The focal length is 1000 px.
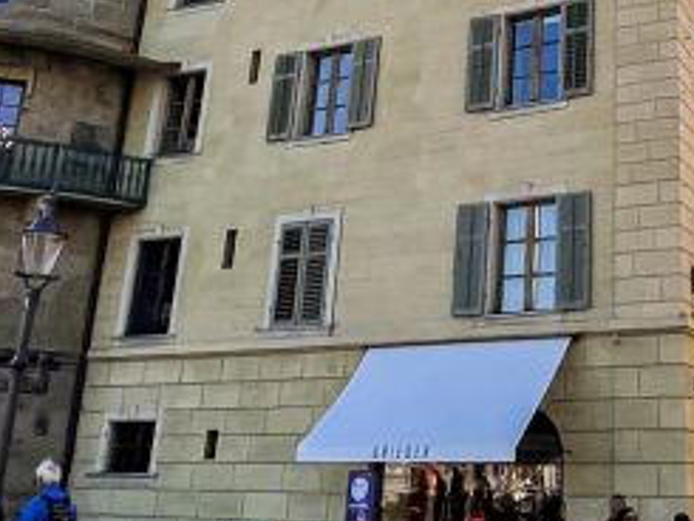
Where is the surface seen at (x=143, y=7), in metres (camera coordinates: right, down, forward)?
(-4.22, -5.73, 24.03)

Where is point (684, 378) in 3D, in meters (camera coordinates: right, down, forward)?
(5.06, 1.80, 14.43)

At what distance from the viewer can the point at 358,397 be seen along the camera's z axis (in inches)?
656

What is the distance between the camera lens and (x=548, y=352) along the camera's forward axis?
1536cm

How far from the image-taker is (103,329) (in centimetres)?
2200

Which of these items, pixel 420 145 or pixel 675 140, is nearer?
pixel 675 140

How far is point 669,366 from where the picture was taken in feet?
47.6

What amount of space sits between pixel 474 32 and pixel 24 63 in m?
9.70

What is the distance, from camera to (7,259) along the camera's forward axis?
21.9 metres

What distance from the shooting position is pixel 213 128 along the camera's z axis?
850 inches

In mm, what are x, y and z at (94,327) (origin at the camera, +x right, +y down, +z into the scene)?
(-4610, 1230, 22177)

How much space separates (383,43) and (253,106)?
3.23 metres

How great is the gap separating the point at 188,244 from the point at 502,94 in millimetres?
7186

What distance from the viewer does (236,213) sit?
20.6 m

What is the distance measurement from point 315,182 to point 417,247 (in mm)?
2837

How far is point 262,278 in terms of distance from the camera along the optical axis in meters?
19.7

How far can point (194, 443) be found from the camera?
19.8 meters

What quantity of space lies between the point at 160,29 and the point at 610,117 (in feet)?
37.4

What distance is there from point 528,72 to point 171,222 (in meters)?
8.11

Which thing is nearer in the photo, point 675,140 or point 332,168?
point 675,140
